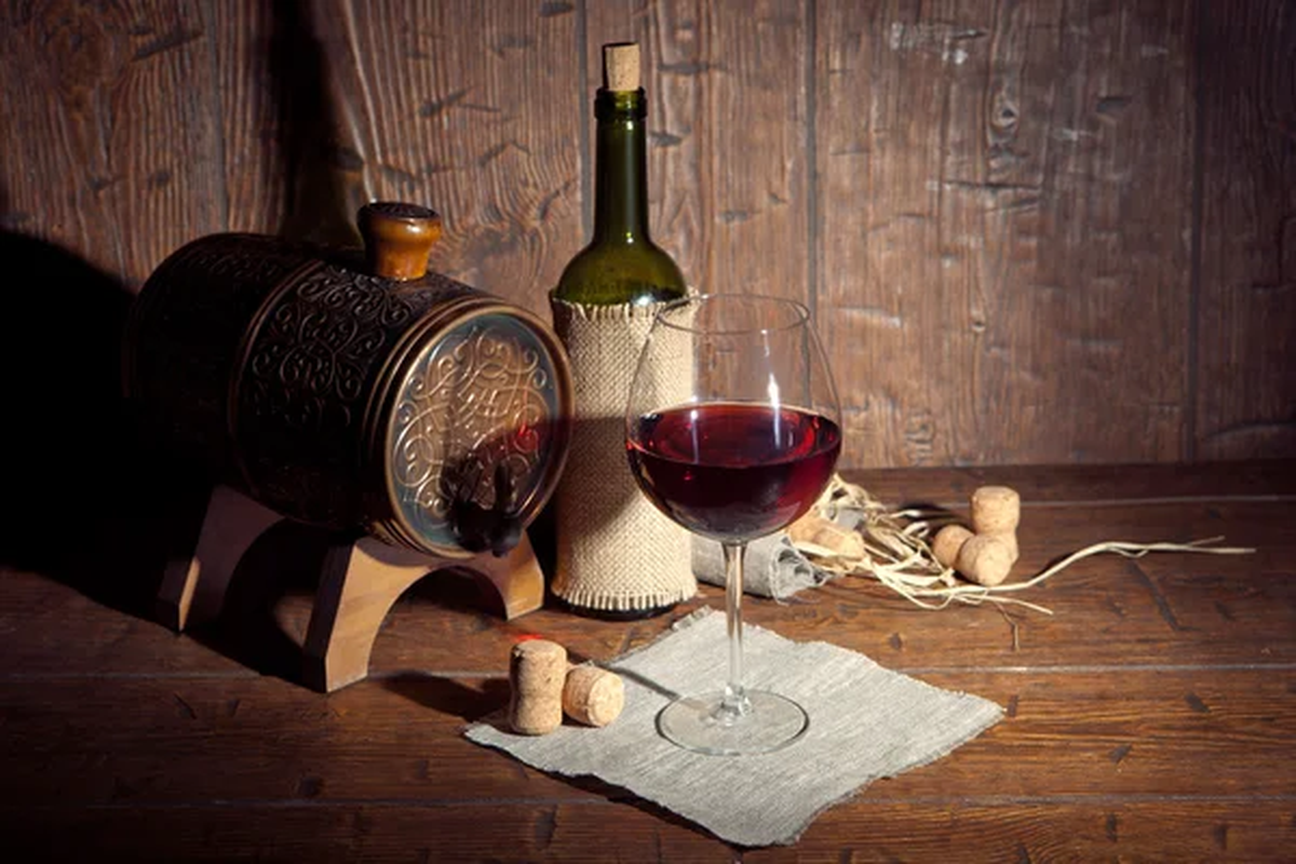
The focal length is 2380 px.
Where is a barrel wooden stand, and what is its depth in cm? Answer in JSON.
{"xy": [338, 590], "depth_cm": 121.8}
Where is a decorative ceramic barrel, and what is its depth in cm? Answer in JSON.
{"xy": [355, 385], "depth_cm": 117.4}
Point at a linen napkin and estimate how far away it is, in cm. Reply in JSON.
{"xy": [765, 783], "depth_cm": 110.1}
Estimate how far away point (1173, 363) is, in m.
1.523
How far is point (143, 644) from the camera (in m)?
1.266
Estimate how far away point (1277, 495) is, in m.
1.457
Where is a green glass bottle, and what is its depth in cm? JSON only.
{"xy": [603, 372], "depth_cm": 127.8}
